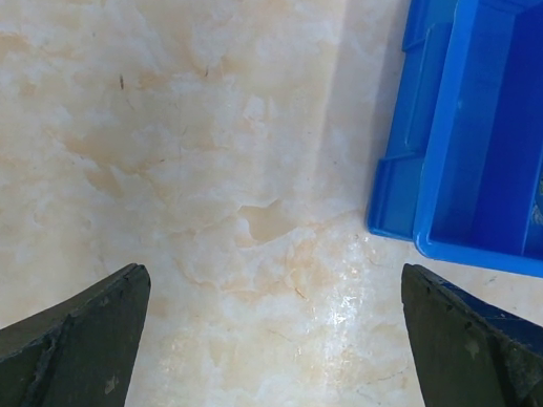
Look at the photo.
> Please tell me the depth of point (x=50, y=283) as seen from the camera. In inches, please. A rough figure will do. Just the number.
12
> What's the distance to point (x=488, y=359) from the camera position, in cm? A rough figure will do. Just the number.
9
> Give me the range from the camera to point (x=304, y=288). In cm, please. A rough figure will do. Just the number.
33
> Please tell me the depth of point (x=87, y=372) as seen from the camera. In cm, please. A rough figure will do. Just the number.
10
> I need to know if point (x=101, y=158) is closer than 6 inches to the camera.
no
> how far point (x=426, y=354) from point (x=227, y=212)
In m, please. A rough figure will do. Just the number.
0.21
